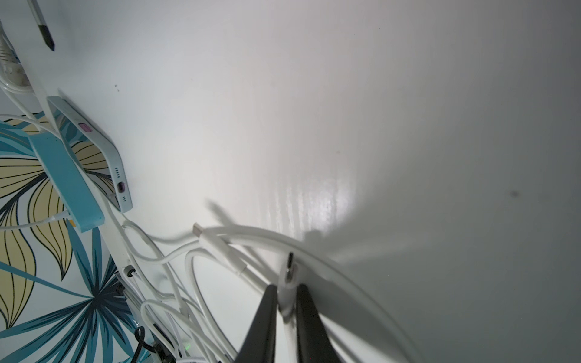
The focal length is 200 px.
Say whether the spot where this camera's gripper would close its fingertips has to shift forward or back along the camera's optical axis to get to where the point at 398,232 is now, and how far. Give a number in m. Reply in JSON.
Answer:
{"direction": "back", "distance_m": 0.035}

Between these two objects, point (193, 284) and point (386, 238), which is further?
point (193, 284)

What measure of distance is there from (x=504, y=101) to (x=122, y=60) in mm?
167

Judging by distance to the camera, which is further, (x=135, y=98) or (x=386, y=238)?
(x=135, y=98)

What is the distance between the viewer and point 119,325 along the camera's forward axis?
21.17 inches

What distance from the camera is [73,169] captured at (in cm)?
32.9

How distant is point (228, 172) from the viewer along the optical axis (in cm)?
9.5

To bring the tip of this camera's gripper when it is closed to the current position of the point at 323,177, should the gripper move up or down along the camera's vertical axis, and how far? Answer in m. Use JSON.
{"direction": "up", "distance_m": 0.051}

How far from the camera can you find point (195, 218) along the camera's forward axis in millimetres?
132

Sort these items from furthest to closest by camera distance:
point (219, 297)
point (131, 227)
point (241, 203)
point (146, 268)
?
point (146, 268) > point (131, 227) > point (219, 297) > point (241, 203)

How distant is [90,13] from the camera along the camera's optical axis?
12.3 centimetres

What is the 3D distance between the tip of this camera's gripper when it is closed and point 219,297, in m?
0.084

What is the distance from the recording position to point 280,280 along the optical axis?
9.1 centimetres

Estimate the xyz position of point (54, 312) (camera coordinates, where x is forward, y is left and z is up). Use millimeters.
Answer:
(434, 494, -266)

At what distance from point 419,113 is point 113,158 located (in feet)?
0.735

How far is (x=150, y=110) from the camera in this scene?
0.118 m

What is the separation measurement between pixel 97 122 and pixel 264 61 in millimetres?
209

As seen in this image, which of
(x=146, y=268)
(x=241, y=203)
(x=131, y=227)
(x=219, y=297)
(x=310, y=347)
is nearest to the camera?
(x=310, y=347)

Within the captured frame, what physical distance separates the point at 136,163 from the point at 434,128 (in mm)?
192

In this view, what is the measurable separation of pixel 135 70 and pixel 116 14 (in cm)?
2.5

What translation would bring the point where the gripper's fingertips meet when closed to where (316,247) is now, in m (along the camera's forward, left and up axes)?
(-0.014, -0.012, 0.025)

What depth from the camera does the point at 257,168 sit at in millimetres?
83

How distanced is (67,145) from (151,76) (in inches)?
10.10

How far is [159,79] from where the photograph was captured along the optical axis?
101 millimetres

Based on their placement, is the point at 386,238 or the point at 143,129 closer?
the point at 386,238

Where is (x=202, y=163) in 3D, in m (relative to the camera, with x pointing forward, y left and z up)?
(0.105, 0.043, 0.007)

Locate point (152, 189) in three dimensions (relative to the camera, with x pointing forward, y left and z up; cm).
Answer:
(15.9, 10.4, -0.8)
